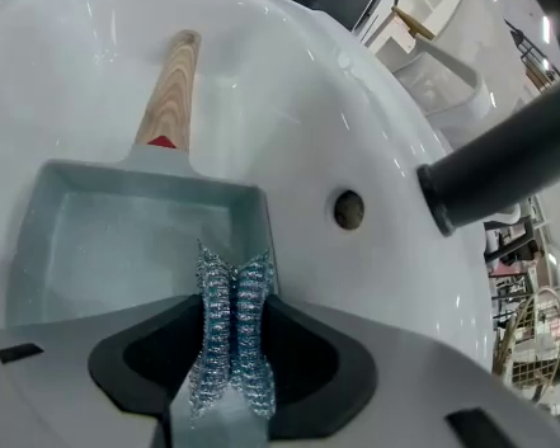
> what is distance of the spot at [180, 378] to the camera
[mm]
Maybe 71 millimetres.
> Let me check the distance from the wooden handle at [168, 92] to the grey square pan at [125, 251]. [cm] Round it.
I get 13 centimetres.
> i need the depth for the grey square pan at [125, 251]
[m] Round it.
0.11 metres from the camera.
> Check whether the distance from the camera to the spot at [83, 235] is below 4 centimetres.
No.
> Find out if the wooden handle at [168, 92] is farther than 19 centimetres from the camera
No.
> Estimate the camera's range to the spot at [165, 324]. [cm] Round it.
Close to 6 centimetres.
